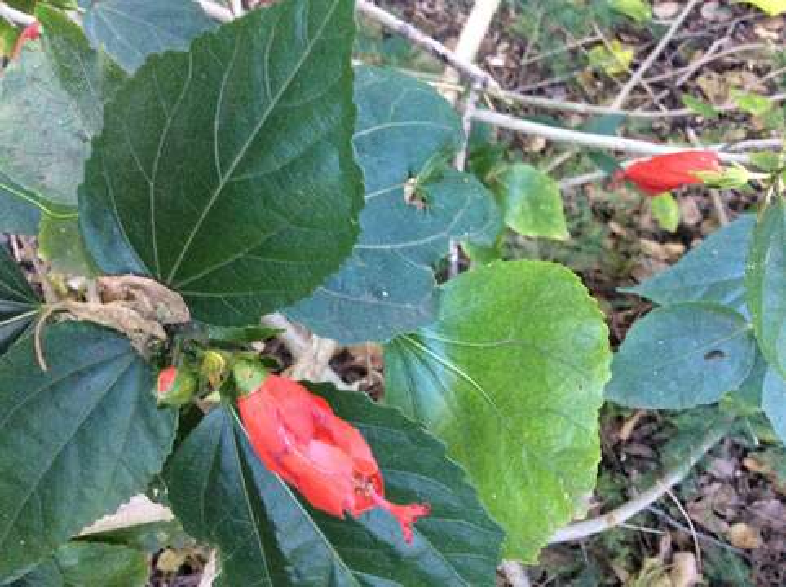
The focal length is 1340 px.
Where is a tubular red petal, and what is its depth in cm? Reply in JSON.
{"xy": [671, 170], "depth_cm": 54.8}
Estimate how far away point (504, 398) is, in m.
0.475
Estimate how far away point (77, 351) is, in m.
0.388
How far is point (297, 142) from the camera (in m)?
0.349
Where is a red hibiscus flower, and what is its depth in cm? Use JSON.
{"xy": [318, 452], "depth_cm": 37.3}
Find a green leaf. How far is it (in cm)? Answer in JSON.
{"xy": [512, 392], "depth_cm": 47.3}
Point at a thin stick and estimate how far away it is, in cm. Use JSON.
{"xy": [594, 139], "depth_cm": 56.3}
